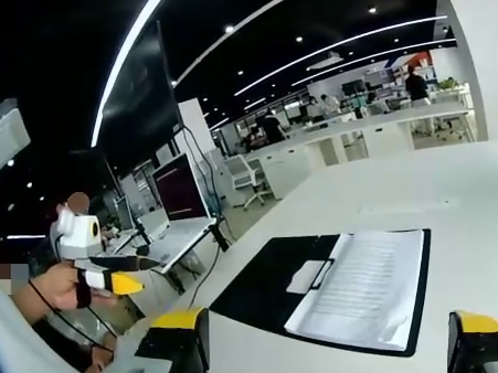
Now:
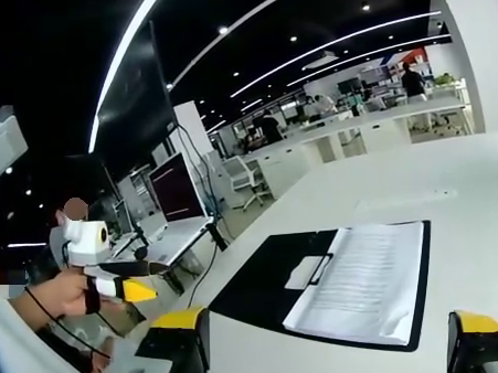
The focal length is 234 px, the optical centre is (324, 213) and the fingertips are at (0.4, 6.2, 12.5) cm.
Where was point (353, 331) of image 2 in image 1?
[353, 336]
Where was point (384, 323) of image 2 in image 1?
[383, 330]
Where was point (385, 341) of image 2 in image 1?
[384, 346]
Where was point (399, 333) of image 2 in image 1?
[397, 340]
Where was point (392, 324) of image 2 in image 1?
[391, 331]
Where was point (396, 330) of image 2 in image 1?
[394, 336]
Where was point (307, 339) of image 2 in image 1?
[308, 342]
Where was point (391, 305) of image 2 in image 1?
[390, 311]
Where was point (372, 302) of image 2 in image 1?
[372, 309]
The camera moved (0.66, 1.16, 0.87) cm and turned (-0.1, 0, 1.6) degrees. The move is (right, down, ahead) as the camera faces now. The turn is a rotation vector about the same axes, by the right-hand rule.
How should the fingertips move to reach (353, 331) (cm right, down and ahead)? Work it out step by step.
Same point in image 1: (353, 336)
Lens distortion: too large to triangulate
Depth ≈ 31.3 cm
Right of the camera ≈ 4.4 cm
Down from the camera ≈ 17.5 cm
Offset = (right, down, depth) - fingertips = (4.4, 17.5, 31.3) - (0.4, 6.2, 12.5) = (4.0, 11.3, 18.8) cm
If I closed now, would that point be between the fingertips? no
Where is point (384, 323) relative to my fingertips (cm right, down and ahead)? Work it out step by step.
Same point in image 1: (383, 330)
Lens distortion: too large to triangulate
Depth ≈ 30.3 cm
Right of the camera ≈ 8.7 cm
Down from the camera ≈ 16.0 cm
Offset = (right, down, depth) - fingertips = (8.7, 16.0, 30.3) - (0.4, 6.2, 12.5) = (8.3, 9.8, 17.8) cm
If I closed now, would that point be between the fingertips? no
